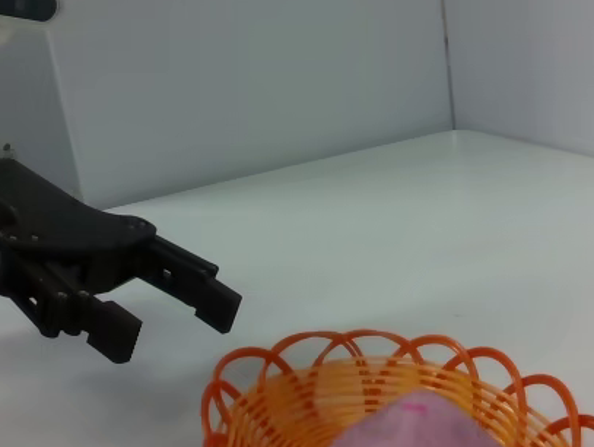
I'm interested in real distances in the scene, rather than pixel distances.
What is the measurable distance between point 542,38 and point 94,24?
1.302ft

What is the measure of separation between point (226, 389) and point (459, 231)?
1.002 feet

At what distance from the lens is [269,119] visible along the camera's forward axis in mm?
866

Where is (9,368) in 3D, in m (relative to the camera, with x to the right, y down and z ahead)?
(-0.163, 0.082, 0.502)

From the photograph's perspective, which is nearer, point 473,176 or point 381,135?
point 473,176

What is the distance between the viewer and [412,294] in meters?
0.527

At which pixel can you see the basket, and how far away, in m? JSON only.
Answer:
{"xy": [263, 409], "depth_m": 0.365}

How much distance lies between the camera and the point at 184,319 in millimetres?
537

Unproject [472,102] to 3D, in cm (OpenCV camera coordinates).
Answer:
(17.7, -12.2, 90.2)

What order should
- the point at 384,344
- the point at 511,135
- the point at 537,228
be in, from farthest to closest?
the point at 511,135, the point at 537,228, the point at 384,344

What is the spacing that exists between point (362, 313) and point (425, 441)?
9.33 inches

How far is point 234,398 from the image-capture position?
0.360 meters

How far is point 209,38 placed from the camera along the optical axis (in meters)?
0.827

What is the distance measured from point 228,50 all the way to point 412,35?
19.7 cm

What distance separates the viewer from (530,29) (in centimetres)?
79.1

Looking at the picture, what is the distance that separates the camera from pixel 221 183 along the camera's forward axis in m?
0.844

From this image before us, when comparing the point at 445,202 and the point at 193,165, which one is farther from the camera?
the point at 193,165

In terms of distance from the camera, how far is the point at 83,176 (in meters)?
0.814
